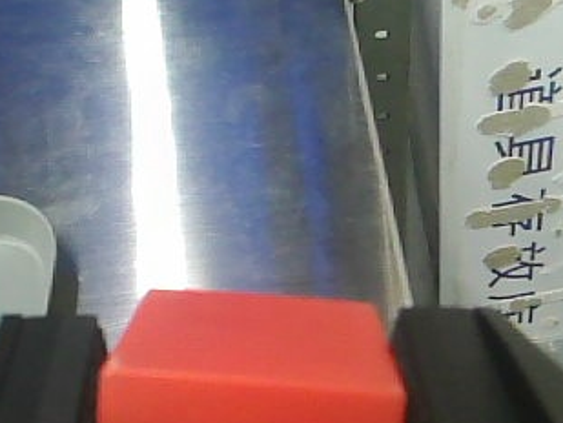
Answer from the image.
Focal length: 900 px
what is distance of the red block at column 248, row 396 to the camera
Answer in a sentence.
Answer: The red block at column 248, row 396 is at a depth of 9.9 centimeters.
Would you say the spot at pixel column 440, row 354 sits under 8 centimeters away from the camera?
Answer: Nope
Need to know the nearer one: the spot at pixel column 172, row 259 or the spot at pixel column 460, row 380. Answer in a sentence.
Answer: Of the two, the spot at pixel column 172, row 259 and the spot at pixel column 460, row 380, the one nearest the camera is the spot at pixel column 460, row 380.
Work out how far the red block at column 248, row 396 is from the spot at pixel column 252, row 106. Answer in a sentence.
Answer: The spot at pixel column 252, row 106 lies at a distance from the red block at column 248, row 396 of about 30.7 centimeters.
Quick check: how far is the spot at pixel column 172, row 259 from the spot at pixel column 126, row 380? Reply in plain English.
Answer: Straight-line distance, the spot at pixel column 172, row 259 to the spot at pixel column 126, row 380: 25.2 centimeters.
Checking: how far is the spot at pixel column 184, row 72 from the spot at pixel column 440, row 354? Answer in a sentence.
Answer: distance from the spot at pixel column 184, row 72 to the spot at pixel column 440, row 354 is roughly 32.9 centimeters
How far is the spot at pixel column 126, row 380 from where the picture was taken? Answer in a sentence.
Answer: The spot at pixel column 126, row 380 lies at roughly 9.8 centimeters from the camera.
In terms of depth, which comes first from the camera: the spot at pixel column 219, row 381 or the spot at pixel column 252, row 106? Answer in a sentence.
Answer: Of the spot at pixel column 219, row 381 and the spot at pixel column 252, row 106, the shallower in depth is the spot at pixel column 219, row 381.
